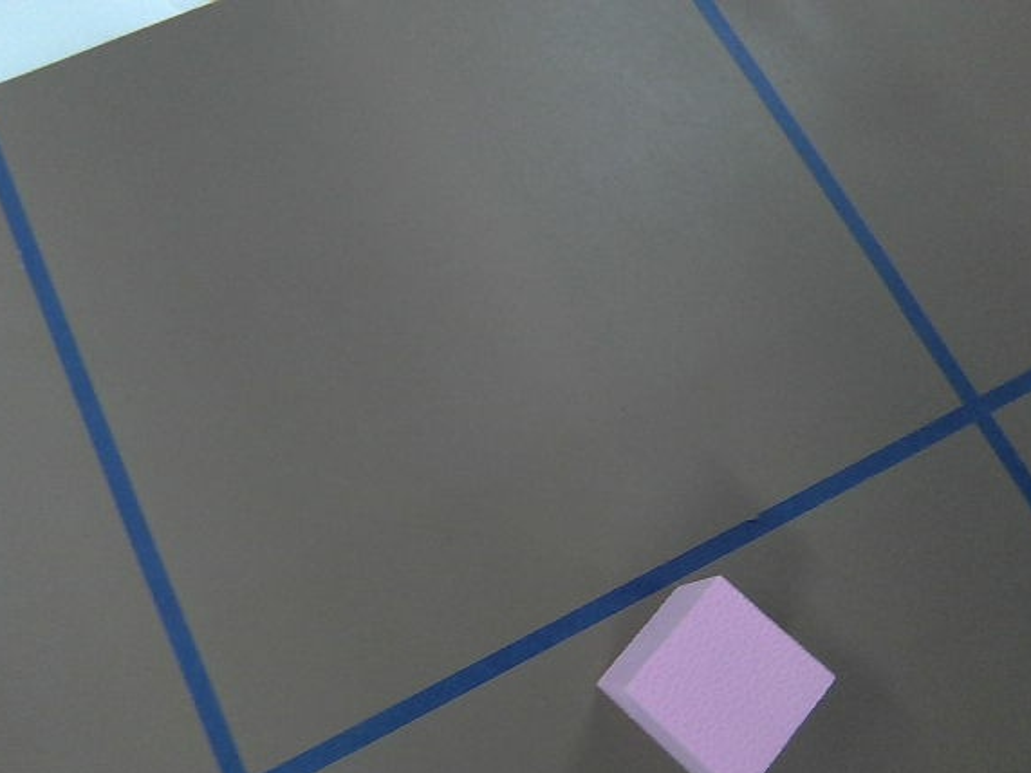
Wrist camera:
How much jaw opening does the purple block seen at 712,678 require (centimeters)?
I'd put it at 7.4 cm.
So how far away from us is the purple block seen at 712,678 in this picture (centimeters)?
Roughly 34.0 cm.
